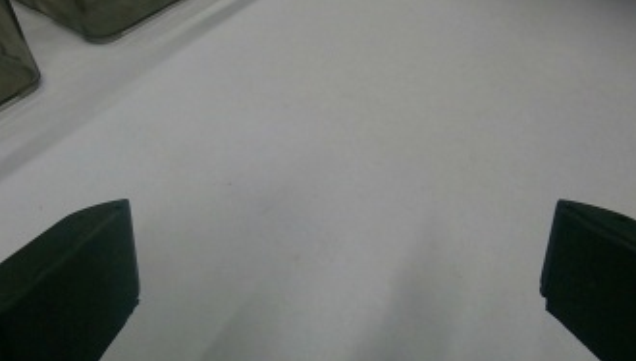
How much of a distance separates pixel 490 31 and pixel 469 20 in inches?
0.61

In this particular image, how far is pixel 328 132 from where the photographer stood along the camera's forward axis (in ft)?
0.602

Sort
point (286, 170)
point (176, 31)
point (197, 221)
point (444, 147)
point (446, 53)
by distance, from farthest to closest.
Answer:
point (446, 53), point (176, 31), point (444, 147), point (286, 170), point (197, 221)

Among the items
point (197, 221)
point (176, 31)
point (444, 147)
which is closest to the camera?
point (197, 221)

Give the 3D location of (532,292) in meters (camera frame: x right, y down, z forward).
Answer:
(0.075, 0.039, 0.148)

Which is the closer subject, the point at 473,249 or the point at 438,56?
the point at 473,249

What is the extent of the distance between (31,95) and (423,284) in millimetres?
177

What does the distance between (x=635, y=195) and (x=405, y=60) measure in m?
0.122

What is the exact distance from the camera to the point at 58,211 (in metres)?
0.141

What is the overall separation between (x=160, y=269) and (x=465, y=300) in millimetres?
101

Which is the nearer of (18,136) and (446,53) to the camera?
(18,136)

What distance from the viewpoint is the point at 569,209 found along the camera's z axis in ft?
0.262

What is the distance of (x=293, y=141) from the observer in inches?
6.96

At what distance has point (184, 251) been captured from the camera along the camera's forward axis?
138 mm

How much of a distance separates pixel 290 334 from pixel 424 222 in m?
0.067

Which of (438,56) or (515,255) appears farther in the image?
(438,56)

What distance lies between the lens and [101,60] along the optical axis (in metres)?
0.193

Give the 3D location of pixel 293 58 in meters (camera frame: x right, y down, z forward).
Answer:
(-0.012, -0.062, 0.214)

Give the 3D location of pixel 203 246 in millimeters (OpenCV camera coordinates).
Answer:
(-39, 22, 140)

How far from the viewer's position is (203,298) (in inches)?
5.08

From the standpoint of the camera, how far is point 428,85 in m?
0.216

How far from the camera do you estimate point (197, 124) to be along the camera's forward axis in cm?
17.6
